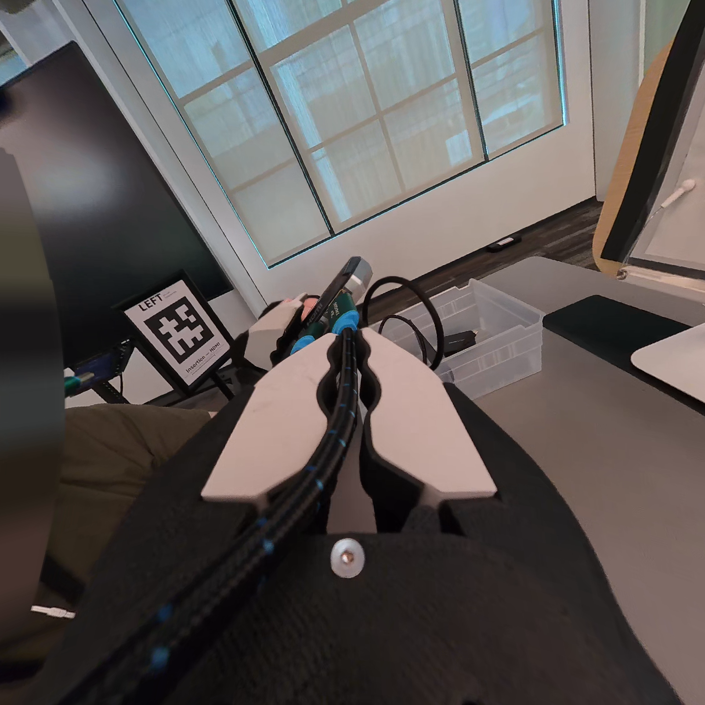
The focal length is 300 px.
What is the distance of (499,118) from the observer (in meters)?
2.56

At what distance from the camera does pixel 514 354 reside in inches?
16.74

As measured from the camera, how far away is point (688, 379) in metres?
0.35

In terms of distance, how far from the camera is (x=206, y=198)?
2.53 metres

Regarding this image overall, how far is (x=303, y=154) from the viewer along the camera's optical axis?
2531mm

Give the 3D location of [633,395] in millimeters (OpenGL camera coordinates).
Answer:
(345, -53, -363)

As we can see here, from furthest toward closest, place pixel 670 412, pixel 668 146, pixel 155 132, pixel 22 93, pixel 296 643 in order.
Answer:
1. pixel 155 132
2. pixel 22 93
3. pixel 670 412
4. pixel 668 146
5. pixel 296 643

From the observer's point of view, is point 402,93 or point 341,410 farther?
point 402,93

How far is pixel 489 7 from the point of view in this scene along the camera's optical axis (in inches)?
88.80

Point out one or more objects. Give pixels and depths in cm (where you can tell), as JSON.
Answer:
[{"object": "clear plastic bin", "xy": [492, 343]}, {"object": "loose green plug", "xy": [74, 381]}, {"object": "black braided cable", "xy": [345, 385]}, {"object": "framed marker sign", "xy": [179, 335], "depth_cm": 87.9}, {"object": "switch", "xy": [349, 278], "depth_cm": 17.7}, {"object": "grey table", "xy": [572, 458], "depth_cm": 33.5}]

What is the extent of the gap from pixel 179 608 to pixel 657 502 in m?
0.40

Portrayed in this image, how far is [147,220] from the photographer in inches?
50.28

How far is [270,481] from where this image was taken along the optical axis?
0.07 meters

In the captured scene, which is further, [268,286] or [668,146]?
[268,286]

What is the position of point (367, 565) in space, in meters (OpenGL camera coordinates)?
(0.002, -0.036, -0.049)

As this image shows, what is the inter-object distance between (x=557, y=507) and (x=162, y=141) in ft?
10.31

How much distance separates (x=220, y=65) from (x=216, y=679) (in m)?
3.27

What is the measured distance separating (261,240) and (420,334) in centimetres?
265.5
